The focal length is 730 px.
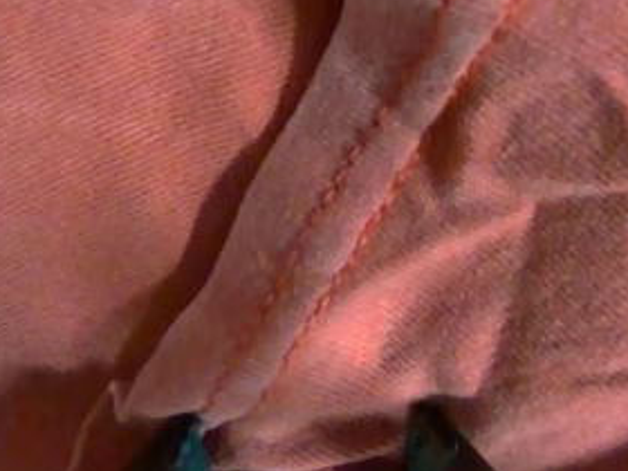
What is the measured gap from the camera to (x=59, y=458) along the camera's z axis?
102mm

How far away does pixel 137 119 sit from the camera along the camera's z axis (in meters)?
0.090

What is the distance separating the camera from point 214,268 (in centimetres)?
9.4

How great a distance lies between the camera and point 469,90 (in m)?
0.085

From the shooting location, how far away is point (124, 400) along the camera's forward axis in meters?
0.099

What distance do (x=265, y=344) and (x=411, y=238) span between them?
22 mm

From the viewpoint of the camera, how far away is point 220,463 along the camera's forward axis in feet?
0.323

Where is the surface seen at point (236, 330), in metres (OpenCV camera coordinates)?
(-0.010, 0.012, 0.093)

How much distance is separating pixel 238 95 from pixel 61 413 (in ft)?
0.165

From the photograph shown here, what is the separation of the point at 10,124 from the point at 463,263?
0.059 meters

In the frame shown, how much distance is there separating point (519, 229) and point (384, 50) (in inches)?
1.10

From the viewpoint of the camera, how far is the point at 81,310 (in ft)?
0.321

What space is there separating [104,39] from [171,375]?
43 mm

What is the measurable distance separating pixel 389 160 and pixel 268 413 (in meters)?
0.036

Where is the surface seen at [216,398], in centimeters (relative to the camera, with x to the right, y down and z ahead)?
(-1.2, 2.0, 9.4)

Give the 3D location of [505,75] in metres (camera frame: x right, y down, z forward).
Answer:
(0.023, -0.019, 0.085)

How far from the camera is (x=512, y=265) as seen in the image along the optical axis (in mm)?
92

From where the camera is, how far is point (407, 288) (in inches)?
3.63
